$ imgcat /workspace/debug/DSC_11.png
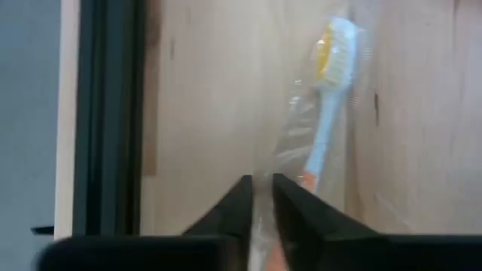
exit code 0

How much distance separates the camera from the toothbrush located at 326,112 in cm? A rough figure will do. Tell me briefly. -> 10 centimetres, roughly.
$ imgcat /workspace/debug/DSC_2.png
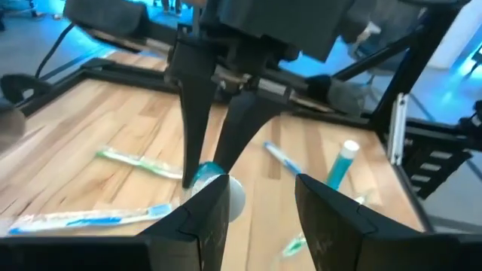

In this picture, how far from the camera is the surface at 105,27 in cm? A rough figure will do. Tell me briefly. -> It's about 12 centimetres away.
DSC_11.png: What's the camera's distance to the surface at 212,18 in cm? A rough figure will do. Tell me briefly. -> About 10 centimetres.
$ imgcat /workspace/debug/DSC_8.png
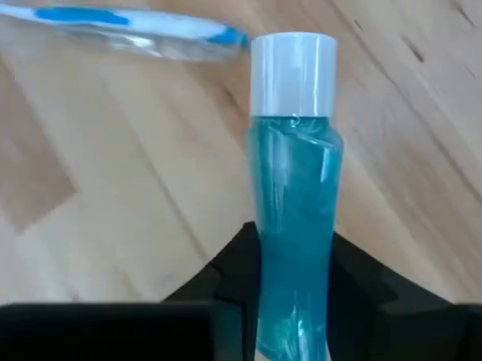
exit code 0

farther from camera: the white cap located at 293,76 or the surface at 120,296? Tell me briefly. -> The farther one is the surface at 120,296.
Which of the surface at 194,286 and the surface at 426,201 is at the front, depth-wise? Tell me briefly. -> That would be the surface at 194,286.
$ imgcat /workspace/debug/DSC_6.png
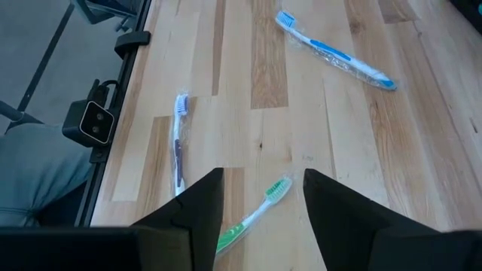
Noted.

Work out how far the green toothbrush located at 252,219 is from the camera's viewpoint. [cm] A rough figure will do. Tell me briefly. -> Somewhere near 24 centimetres.
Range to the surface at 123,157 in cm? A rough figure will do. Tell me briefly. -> Roughly 31 centimetres.
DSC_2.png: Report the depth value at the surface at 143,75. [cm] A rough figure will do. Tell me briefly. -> That's 62 centimetres.
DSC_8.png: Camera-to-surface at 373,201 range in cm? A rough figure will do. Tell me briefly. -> Roughly 15 centimetres.
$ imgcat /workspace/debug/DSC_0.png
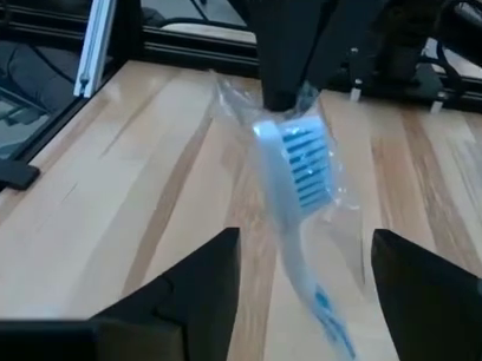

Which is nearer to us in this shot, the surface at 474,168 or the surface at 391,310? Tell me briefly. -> I'd say the surface at 391,310.
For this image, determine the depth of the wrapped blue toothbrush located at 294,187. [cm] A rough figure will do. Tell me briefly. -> Estimated at 9 centimetres.
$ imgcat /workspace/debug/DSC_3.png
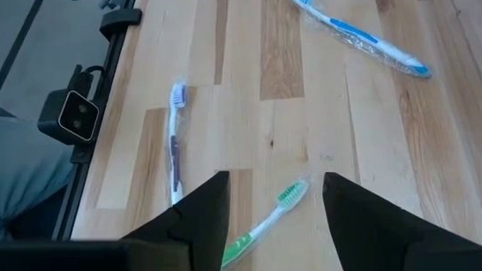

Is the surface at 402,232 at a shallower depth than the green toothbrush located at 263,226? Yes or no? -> Yes
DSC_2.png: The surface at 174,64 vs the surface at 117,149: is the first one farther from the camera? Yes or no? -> No
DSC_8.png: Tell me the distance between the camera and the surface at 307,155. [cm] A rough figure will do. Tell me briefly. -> The depth is 8 centimetres.
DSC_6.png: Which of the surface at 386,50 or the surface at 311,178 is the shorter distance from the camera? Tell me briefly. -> That's the surface at 311,178.
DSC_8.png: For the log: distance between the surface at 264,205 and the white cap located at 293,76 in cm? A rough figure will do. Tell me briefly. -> 3 centimetres
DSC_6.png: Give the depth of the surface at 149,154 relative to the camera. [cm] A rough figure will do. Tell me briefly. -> It's 30 centimetres away.
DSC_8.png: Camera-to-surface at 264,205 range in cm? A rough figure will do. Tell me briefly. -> Depth: 8 centimetres.
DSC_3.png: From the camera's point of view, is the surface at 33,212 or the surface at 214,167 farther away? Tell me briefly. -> the surface at 33,212
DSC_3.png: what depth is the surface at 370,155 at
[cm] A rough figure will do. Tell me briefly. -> I'd say 25 centimetres.
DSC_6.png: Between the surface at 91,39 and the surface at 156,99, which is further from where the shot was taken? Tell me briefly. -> I'd go with the surface at 91,39.
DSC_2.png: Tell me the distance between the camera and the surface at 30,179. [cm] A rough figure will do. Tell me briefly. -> Roughly 35 centimetres from the viewpoint.
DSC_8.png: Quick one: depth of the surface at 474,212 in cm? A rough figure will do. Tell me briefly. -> Estimated at 14 centimetres.
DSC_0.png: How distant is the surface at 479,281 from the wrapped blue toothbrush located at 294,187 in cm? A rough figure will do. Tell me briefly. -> ~4 centimetres
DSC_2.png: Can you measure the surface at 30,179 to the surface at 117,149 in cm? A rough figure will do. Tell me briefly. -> About 12 centimetres, straight-line.
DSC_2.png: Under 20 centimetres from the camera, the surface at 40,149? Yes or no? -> No
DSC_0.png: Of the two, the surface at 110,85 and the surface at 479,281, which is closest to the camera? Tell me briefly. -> The surface at 479,281 is closest.
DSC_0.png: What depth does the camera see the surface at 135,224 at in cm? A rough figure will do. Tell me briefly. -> Somewhere near 31 centimetres.
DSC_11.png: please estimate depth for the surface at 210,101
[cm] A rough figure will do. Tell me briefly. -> 10 centimetres or so.
